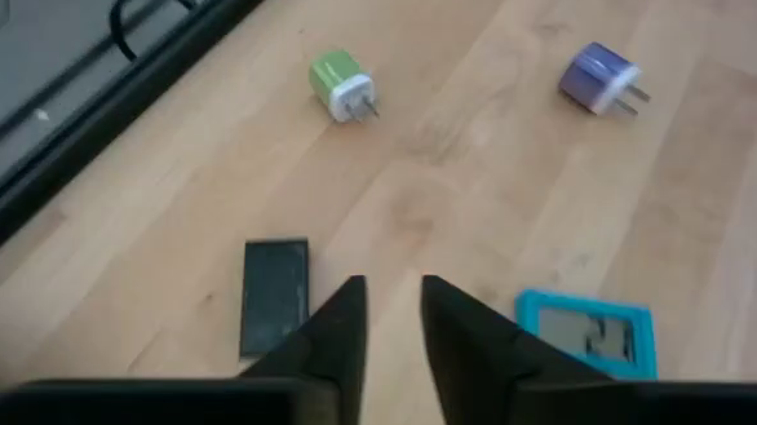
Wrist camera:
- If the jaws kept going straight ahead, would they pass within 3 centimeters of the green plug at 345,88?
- No
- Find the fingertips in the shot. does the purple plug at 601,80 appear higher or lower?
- Higher
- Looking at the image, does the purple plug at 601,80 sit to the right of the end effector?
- Yes
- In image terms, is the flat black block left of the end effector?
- Yes
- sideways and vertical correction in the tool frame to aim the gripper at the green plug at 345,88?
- Left by 1.5 centimeters, up by 4.2 centimeters
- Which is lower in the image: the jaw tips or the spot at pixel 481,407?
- The spot at pixel 481,407
